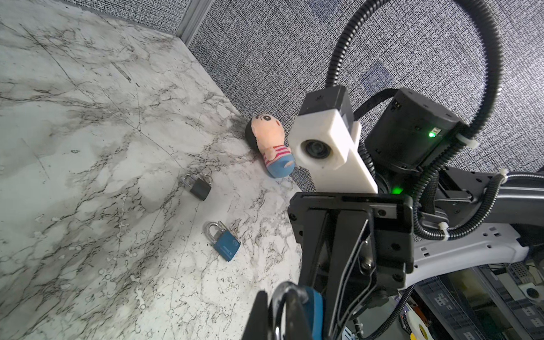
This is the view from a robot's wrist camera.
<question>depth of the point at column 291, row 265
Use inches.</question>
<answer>Around 17.2 inches.</answer>
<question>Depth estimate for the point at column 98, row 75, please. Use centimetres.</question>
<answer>Close to 37.0 centimetres.</answer>
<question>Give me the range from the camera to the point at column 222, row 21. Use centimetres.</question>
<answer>Estimated at 67.9 centimetres.</answer>
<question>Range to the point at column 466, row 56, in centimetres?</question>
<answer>I'd estimate 51.5 centimetres.</answer>
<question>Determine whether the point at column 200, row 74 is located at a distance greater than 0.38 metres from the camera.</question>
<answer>yes</answer>
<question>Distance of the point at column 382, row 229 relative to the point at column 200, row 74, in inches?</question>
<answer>roughly 24.7 inches</answer>
